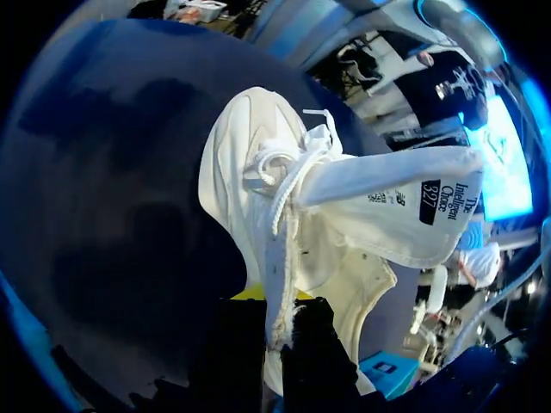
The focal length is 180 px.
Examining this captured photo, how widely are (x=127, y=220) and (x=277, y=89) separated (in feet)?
1.057

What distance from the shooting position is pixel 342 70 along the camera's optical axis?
1.685 meters

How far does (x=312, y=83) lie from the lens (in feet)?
1.131

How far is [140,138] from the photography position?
173 millimetres

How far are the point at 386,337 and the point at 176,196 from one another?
618 millimetres

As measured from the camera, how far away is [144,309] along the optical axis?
148mm

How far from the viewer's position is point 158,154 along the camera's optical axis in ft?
0.604

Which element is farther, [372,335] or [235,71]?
[372,335]

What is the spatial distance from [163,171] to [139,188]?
0.036m

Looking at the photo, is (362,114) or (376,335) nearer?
(376,335)

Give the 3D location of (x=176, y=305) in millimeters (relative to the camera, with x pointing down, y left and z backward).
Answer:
(110, 114, -169)

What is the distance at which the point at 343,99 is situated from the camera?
185.3 cm

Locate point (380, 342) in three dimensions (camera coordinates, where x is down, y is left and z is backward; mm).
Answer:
(373, -304, -348)

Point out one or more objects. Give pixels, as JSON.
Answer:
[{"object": "white shoe", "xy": [259, 172]}]

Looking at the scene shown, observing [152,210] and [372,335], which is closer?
[152,210]

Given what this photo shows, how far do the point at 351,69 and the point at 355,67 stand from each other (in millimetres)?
92

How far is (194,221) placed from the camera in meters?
0.197

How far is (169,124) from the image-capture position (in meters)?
0.193
